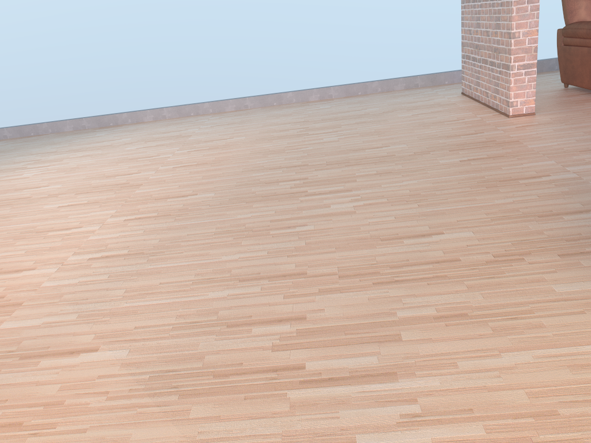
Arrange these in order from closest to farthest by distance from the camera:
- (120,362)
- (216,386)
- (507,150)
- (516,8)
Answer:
1. (216,386)
2. (120,362)
3. (507,150)
4. (516,8)

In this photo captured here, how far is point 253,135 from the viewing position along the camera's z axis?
4.81 metres

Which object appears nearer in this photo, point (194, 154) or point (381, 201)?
point (381, 201)

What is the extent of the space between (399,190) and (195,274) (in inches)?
50.0

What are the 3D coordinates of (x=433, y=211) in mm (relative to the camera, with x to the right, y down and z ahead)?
(674, -49, 2505)

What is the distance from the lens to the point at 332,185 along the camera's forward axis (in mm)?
3088

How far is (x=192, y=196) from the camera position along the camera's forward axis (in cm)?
324

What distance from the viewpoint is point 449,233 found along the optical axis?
224 centimetres

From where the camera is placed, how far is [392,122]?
14.9 feet

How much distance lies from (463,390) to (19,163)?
16.0 ft

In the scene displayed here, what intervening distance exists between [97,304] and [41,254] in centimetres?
80

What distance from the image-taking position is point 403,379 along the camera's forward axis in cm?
141

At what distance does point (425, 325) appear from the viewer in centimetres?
163

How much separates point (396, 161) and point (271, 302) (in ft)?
5.97

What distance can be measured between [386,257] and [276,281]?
47 centimetres

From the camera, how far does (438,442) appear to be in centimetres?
119

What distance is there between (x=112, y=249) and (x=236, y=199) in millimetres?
803

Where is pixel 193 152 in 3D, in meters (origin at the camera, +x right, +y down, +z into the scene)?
(-0.88, -0.60, 4.44)

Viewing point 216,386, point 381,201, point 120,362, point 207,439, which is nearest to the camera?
point 207,439

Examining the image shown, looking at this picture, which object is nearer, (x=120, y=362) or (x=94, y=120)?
(x=120, y=362)

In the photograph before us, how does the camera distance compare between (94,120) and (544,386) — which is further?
(94,120)

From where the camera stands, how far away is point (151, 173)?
3.92 metres

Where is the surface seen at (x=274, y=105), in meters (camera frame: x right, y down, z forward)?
(-0.26, -1.43, 6.35)
